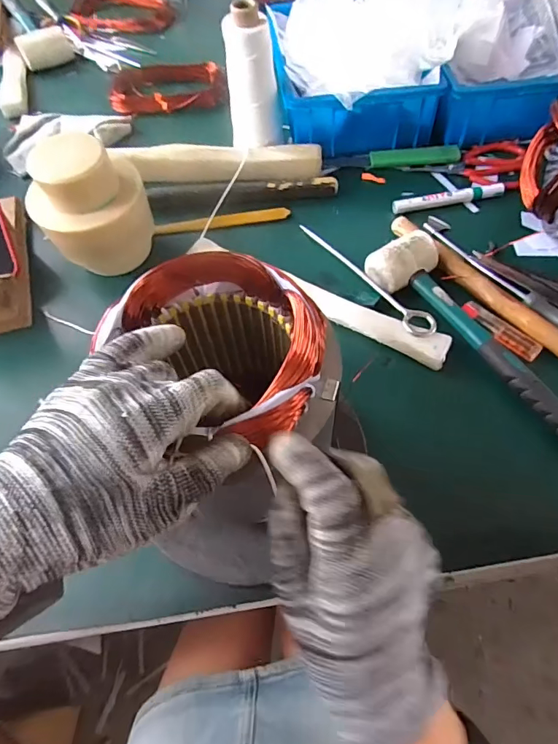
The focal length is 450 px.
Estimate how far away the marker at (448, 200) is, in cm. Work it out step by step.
Edge pixels: (391, 209), (505, 188)
Physical size across the line of sight ≈ 14.3 cm
Size in pixels = √((505 - 391)² + (209 - 188)²) = 116 px
Distance = focal length × physical size / size in pixels = 450 × 14.3 / 116 = 55.5 cm
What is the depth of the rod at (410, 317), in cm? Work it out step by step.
Edge pixels: (298, 227), (437, 325)
Physical size across the line of sight ≈ 18.2 cm
Size in pixels = √((437 - 298)² + (325 - 227)²) = 170 px
Distance = focal length × physical size / size in pixels = 450 × 18.2 / 170 = 48.2 cm
